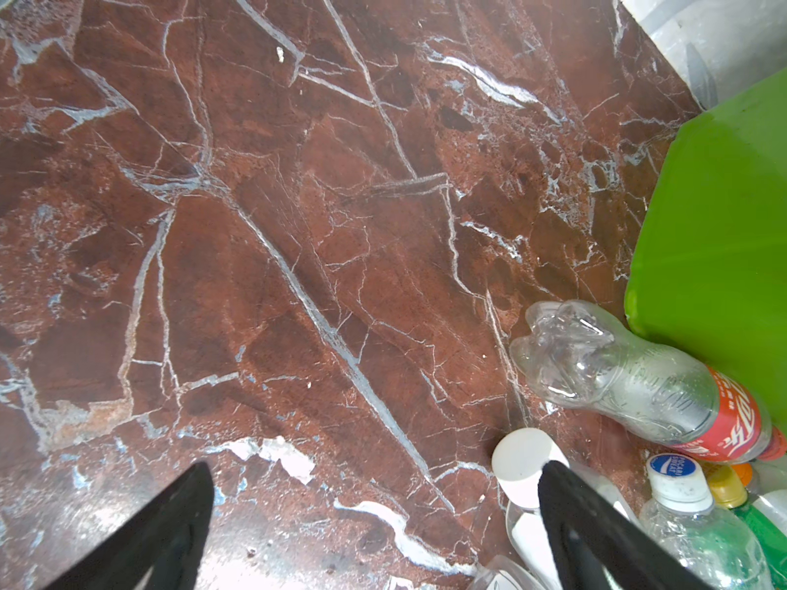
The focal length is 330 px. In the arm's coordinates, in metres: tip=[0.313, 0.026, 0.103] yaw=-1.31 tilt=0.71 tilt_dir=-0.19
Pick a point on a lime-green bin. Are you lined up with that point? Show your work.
Lime-green bin: at (740, 267)
Spot straight below the gripper: (312, 420)
Offset right in the image: about 0.254 m
Offset up in the image: about 0.083 m
Image right, in the arm's axes = (cos(yaw), sin(yaw)) = (cos(-1.31), sin(-1.31)) = (0.258, -0.966)
Image up, in the arm's axes = (-sin(yaw), cos(yaw)) = (0.966, 0.258)
Move = offset right * image right + offset up * image up = 0.254 * (0.258, -0.966) + 0.083 * (0.966, 0.258) = (0.146, -0.224) m
New position = tip + move = (0.313, 0.026) + (0.146, -0.224) = (0.459, -0.198) m
Length of the move = sqrt(0.146^2 + (-0.224)^2) = 0.267 m
Lined up (within 0.02 m)? 0.267 >= 0.02, so no
